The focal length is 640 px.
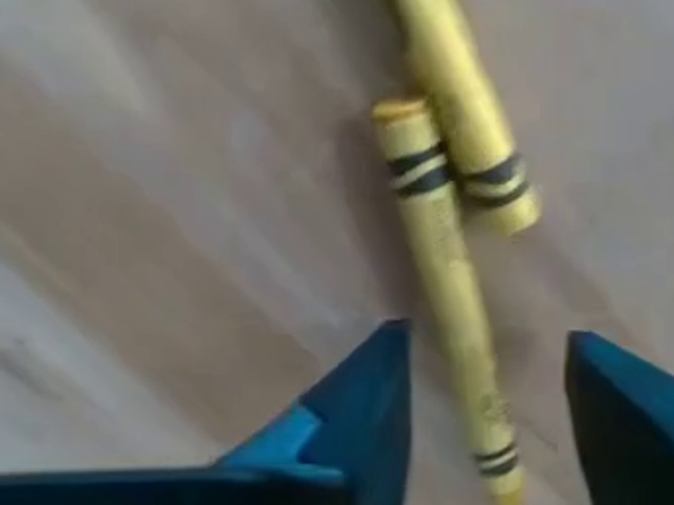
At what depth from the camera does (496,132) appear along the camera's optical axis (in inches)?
3.70

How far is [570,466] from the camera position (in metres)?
0.129

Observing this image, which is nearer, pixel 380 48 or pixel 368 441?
pixel 368 441

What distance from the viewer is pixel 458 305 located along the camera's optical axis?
108 millimetres

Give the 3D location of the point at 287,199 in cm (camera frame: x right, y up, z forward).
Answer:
(-0.8, 0.9, 11.0)

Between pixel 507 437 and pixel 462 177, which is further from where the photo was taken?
pixel 507 437

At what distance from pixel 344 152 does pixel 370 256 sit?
0.019 meters

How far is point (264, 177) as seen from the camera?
10.9cm

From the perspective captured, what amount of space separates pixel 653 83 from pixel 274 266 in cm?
7.0

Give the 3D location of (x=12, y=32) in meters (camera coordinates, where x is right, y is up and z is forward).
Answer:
(-0.048, 0.033, 0.104)

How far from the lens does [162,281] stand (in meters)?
0.123

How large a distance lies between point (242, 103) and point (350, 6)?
2.3 cm

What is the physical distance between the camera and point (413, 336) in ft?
0.392

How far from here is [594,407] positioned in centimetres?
8.6

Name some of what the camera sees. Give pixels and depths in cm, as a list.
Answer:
- thin yellow crayon (450, 307): 10.9 cm

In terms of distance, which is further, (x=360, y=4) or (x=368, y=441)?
(x=360, y=4)

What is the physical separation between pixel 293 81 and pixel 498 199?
0.120 ft

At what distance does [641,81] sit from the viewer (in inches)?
3.55
